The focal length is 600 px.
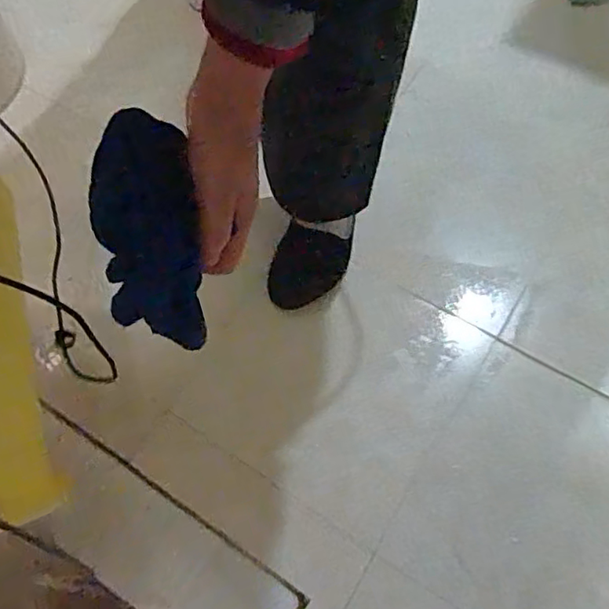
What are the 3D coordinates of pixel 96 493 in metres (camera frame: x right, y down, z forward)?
(-0.242, 0.219, 0.694)

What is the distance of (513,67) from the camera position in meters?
0.959

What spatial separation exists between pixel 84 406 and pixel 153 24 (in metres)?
0.623

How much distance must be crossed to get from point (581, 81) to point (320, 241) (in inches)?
19.57

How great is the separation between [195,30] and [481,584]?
0.882m

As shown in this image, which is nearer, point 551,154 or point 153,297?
point 153,297

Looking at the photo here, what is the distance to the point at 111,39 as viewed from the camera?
96.7 centimetres

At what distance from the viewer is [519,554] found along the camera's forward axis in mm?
650

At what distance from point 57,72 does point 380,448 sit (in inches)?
30.59

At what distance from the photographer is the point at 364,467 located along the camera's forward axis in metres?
0.691

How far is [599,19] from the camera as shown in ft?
3.056

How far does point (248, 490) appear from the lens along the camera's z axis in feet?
2.273

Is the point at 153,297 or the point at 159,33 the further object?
the point at 159,33

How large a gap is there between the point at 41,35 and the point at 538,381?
90.4 centimetres

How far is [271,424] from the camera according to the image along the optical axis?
724mm

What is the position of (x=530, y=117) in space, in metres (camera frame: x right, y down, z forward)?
(0.351, -0.290, 0.925)

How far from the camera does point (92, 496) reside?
69.1 cm

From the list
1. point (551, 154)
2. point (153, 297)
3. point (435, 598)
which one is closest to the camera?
point (153, 297)

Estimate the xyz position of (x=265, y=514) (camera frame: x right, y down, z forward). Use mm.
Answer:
(-44, 239, 679)

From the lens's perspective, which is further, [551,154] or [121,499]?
[551,154]

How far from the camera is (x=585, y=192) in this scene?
86.1cm

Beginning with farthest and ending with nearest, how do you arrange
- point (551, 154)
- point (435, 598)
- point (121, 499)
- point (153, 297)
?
point (551, 154), point (121, 499), point (435, 598), point (153, 297)

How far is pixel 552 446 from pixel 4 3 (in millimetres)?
1009
